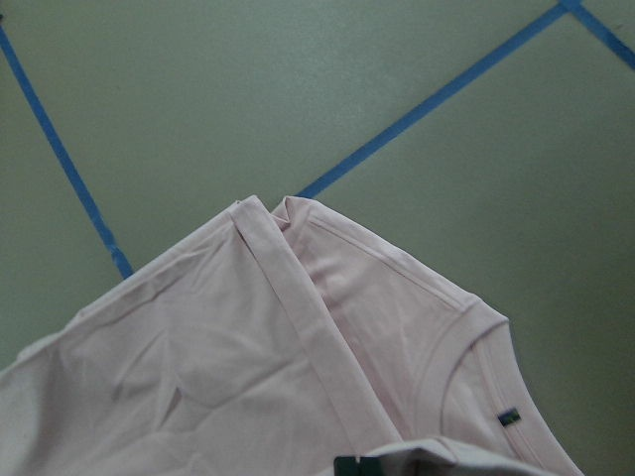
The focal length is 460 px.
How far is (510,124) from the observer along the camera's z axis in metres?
0.327

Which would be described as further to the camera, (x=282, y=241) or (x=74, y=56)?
(x=74, y=56)

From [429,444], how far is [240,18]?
35.6 cm

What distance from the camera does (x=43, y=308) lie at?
367 mm

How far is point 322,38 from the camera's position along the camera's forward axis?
372 millimetres

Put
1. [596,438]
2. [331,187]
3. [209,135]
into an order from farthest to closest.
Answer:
[209,135]
[331,187]
[596,438]

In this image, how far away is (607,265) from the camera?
29.3 cm

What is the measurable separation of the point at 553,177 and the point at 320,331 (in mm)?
191

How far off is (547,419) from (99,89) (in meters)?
0.431

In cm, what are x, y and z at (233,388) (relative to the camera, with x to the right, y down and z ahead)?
(-6.0, 10.6, 32.1)

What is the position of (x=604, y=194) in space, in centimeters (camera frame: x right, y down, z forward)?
(18.9, -2.8, 30.3)

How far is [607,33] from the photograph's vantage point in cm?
32.8

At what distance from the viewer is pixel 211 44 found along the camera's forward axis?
1.281 ft

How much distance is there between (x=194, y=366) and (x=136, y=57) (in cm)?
27.3

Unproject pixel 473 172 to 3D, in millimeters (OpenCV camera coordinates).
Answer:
(109, -46, 324)

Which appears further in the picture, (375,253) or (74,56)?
(74,56)

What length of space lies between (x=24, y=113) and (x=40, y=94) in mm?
22

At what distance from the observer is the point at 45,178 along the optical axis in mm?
396

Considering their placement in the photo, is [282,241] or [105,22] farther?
[105,22]

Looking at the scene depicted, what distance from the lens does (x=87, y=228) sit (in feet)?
1.232

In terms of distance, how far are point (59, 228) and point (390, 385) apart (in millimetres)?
294

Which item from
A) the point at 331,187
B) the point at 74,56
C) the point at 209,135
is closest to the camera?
the point at 331,187

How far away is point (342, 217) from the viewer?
0.334m
